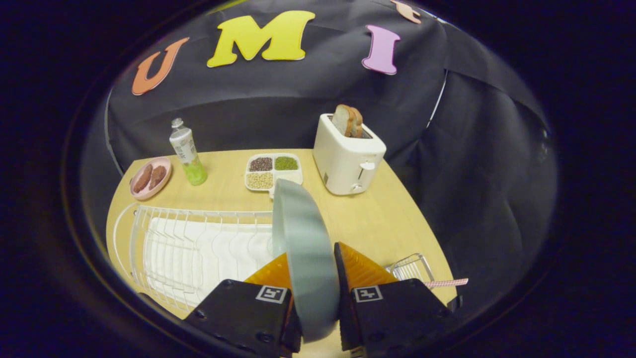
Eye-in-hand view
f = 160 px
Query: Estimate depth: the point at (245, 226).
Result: 11.8 inches.
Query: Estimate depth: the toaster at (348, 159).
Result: 13.6 inches.
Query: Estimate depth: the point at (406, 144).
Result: 29.9 inches.
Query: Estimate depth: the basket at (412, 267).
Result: 11.4 inches.
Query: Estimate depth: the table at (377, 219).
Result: 15.6 inches.
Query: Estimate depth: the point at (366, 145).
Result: 13.5 inches.
